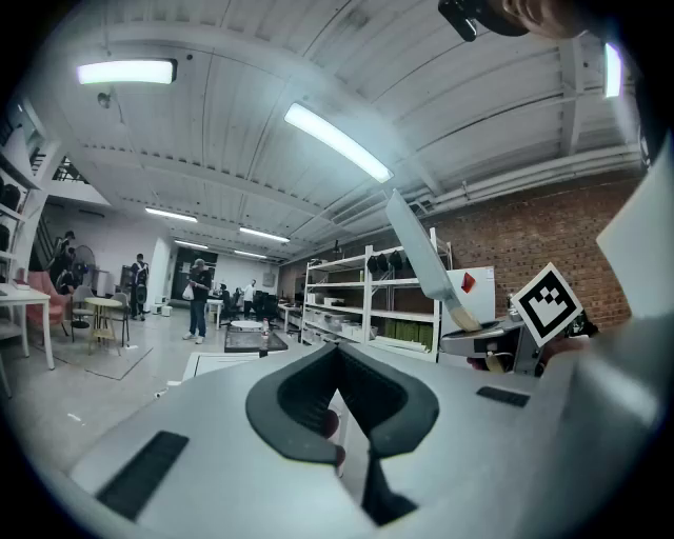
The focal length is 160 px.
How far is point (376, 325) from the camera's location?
2.653 metres

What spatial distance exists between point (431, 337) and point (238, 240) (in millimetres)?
6123

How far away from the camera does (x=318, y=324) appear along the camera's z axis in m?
3.085

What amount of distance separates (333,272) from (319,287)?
585 millimetres

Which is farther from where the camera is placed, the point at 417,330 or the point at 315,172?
the point at 315,172

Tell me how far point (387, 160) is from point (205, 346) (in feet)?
14.279

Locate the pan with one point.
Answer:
[416,247]

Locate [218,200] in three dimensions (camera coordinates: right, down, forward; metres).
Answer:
(-2.456, -1.407, 2.730)

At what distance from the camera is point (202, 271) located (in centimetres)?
256.6

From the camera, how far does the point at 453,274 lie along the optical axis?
146.0cm

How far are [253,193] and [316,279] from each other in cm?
275.1

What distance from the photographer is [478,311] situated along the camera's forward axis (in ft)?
4.013

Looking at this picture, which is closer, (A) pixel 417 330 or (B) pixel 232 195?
(A) pixel 417 330

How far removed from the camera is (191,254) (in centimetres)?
479.3

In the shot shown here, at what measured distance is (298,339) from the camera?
12.349ft

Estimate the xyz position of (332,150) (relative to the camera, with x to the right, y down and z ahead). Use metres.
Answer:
(-0.050, -1.440, 1.680)

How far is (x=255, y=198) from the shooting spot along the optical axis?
107.86 inches

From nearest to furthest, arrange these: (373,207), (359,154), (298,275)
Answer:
1. (359,154)
2. (373,207)
3. (298,275)
